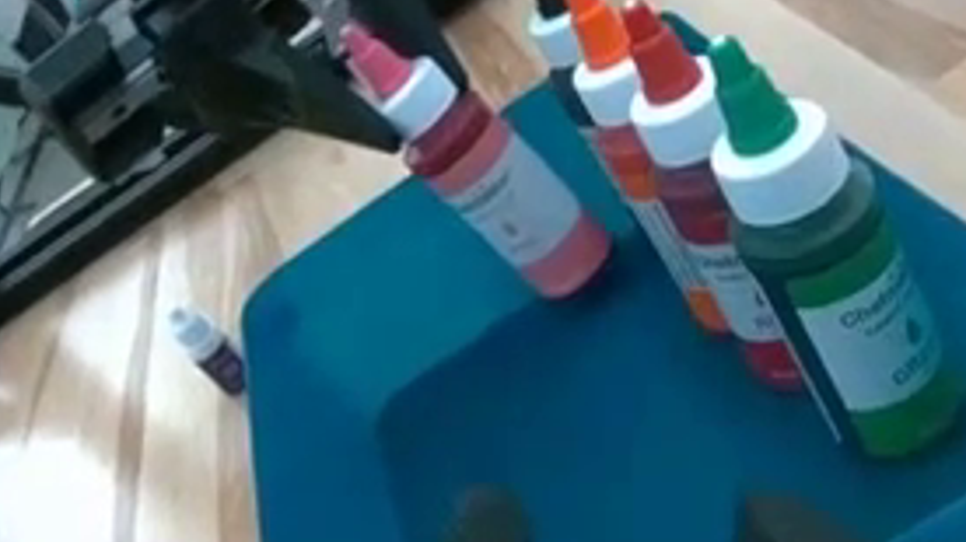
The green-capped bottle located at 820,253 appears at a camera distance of 24.8cm.
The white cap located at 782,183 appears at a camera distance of 24.1cm.
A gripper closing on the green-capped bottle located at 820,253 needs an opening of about 3.0cm.
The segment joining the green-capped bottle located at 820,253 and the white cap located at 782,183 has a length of 1.9cm.
